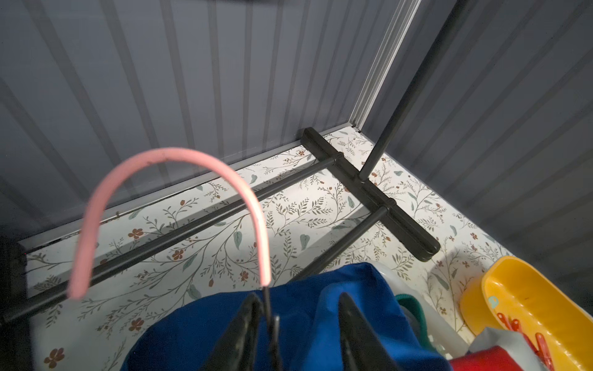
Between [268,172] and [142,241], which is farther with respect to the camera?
[268,172]

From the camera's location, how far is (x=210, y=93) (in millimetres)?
352

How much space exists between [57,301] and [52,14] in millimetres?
285

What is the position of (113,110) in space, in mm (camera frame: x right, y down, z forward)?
(-248, -95, 281)

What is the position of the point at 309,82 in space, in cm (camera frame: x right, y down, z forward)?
(3.1, -22.4, 48.6)

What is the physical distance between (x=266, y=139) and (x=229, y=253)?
0.915 feet

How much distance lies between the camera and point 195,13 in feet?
0.891

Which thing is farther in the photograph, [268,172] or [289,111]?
[289,111]

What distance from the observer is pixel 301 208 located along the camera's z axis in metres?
0.429

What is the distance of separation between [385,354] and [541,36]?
2.011ft

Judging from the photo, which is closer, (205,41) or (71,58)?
(71,58)

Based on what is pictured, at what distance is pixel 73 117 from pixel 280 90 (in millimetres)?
328

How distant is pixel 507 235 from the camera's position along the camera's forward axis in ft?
1.707

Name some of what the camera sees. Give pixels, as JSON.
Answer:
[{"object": "pink hook", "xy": [167, 155]}]

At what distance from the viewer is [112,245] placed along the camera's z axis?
0.309 m

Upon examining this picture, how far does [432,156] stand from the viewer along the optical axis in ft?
1.937

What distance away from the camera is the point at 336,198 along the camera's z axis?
1.527 ft

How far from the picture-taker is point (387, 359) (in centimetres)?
6.1
